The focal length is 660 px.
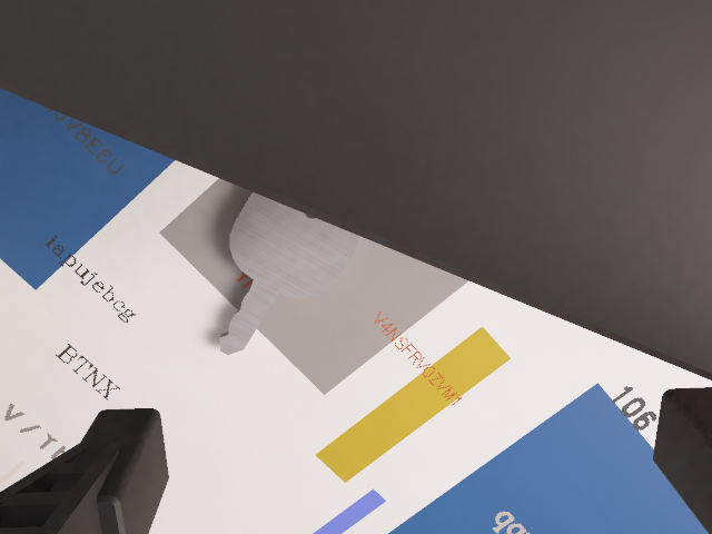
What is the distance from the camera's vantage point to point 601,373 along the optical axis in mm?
161

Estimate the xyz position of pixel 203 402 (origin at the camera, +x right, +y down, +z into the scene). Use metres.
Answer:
(-0.037, 0.033, 0.160)

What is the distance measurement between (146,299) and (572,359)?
102 millimetres

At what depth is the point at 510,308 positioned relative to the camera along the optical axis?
0.508ft

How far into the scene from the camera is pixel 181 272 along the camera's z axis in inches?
5.86

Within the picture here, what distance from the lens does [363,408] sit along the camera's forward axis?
0.16 meters

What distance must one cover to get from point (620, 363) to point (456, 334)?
0.136 feet

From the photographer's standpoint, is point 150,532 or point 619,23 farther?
point 150,532

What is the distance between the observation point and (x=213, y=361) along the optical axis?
15.7 centimetres

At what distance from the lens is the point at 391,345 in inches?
6.18

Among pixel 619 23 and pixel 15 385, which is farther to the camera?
pixel 15 385

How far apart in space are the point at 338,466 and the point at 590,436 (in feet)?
0.21

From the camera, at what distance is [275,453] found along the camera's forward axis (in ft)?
0.54

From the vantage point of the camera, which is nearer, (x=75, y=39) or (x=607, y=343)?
(x=75, y=39)

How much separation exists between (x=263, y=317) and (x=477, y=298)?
50 millimetres

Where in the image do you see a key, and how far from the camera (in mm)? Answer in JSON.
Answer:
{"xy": [282, 260], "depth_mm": 146}

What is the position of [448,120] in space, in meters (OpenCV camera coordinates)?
(0.007, -0.011, 0.048)

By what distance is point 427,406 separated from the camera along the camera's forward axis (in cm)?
16.3
